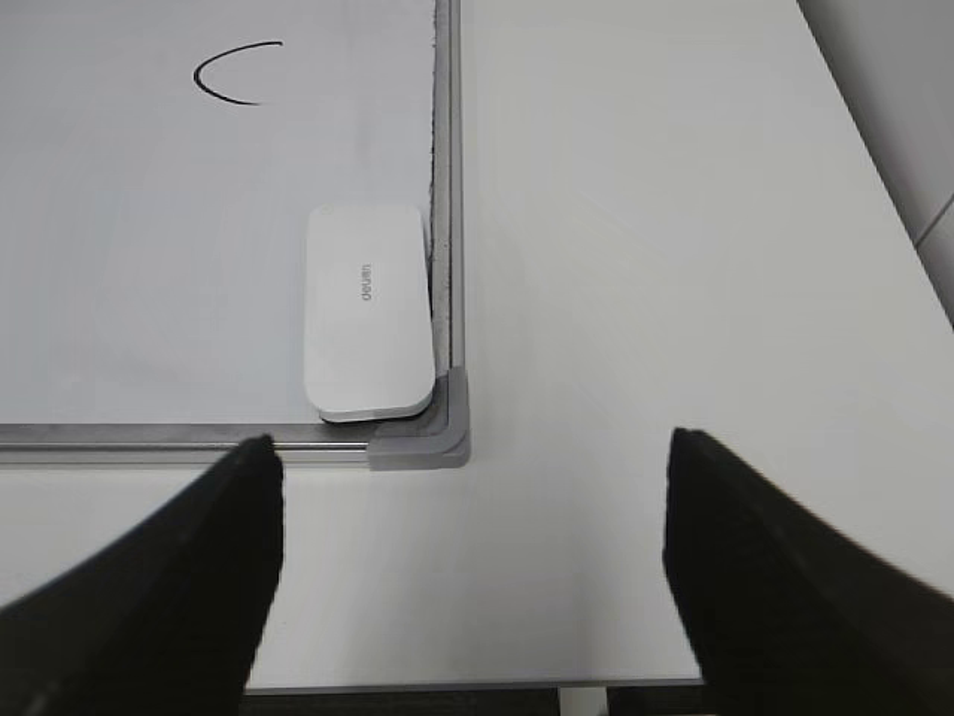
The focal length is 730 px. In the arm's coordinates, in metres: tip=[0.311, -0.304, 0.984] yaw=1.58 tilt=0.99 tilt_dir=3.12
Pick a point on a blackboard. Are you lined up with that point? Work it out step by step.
Blackboard: pixel (447, 148)
Going straight down, the gripper lands at: (441, 669)
Error right in the image ≈ 0.001 m
Error up in the image ≈ 0.300 m
Image right, in the arm's axes = (cos(yaw), sin(yaw)) = (cos(1.58), sin(1.58)) = (-0.009, 1.000)
Image up, in the arm's axes = (-sin(yaw), cos(yaw)) = (-1.000, -0.009)
Move = error right × image right + error up × image up = 0.001 × (-0.009, 1.000) + 0.300 × (-1.000, -0.009) = (-0.300, -0.002) m
Goal = tip + move = (0.311, -0.304) + (-0.300, -0.002) = (0.011, -0.306) m
Distance to move = √((-0.300)² + (-0.002)²) = 0.300 m
Lined up (within 0.02 m)? 0.300 ≥ 0.02, so no
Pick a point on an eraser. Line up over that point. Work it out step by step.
Eraser: pixel (367, 311)
Going straight down, the gripper lands at: (441, 669)
Error right in the image ≈ -0.040 m
Error up in the image ≈ 0.167 m
Image right, in the arm's axes = (cos(yaw), sin(yaw)) = (cos(1.58), sin(1.58)) = (-0.009, 1.000)
Image up, in the arm's axes = (-sin(yaw), cos(yaw)) = (-1.000, -0.009)
Move = error right × image right + error up × image up = -0.040 × (-0.009, 1.000) + 0.167 × (-1.000, -0.009) = (-0.167, -0.042) m
Goal = tip + move = (0.311, -0.304) + (-0.167, -0.042) = (0.144, -0.346) m
Distance to move = √((-0.167)² + (-0.042)²) = 0.172 m
Lined up to begin with (within 0.02 m)? 0.172 ≥ 0.02, so no
